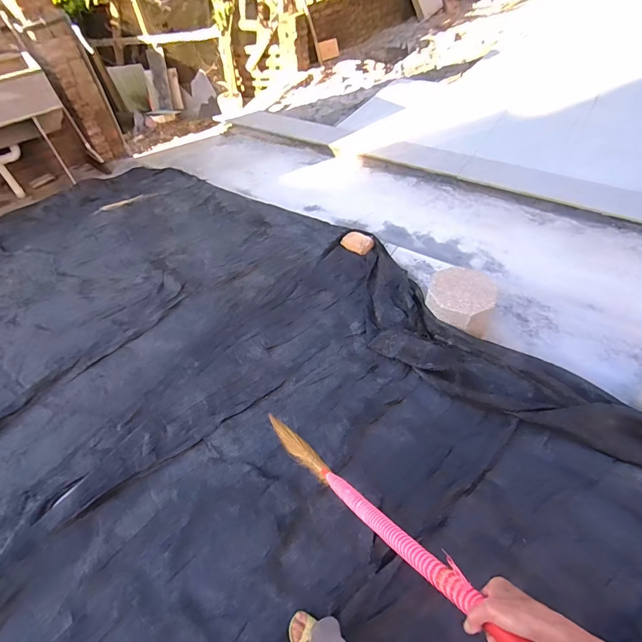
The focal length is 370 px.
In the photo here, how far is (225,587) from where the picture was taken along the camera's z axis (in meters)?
1.127

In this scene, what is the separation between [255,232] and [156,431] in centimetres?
125.9

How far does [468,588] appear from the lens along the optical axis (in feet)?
1.613

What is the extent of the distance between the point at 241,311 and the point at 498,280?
4.478ft

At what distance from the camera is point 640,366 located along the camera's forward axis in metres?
1.523

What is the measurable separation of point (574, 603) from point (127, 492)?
4.704 feet

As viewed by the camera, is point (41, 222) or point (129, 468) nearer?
point (129, 468)

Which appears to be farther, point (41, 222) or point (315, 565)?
point (41, 222)

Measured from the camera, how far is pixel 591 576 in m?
1.083

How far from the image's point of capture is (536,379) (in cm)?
145.5

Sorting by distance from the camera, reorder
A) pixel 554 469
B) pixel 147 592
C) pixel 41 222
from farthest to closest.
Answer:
pixel 41 222 > pixel 554 469 > pixel 147 592

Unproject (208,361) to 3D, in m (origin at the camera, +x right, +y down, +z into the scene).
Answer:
(-0.494, 0.177, 1.643)

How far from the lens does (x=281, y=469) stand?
4.414ft

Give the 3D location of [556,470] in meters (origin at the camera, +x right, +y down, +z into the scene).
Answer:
(0.804, 0.508, 1.270)

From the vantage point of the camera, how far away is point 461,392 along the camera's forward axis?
1440 millimetres

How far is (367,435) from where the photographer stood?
55.54 inches

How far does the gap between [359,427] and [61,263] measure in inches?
76.48

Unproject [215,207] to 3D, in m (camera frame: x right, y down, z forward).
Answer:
(-0.685, -0.736, 2.415)

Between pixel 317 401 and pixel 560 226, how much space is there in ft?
5.851

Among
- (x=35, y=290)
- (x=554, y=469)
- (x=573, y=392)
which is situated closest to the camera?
(x=554, y=469)

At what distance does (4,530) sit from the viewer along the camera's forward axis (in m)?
1.270

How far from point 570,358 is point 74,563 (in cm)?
195.3
